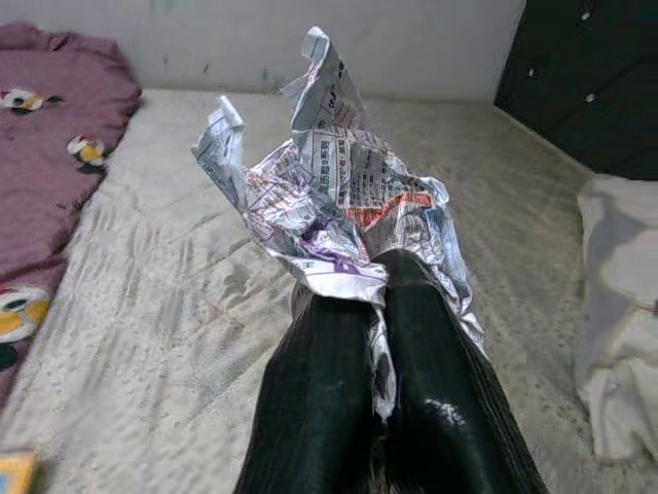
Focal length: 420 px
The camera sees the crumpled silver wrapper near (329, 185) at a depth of 10.4 centimetres.
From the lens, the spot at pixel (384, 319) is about 6.7 centimetres away.
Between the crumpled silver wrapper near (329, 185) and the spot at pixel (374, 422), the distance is 5.9 centimetres.
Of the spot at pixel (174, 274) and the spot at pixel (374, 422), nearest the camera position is the spot at pixel (374, 422).
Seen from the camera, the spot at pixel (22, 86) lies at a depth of 99.3 centimetres.
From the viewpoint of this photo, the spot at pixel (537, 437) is 47.6 centimetres away.
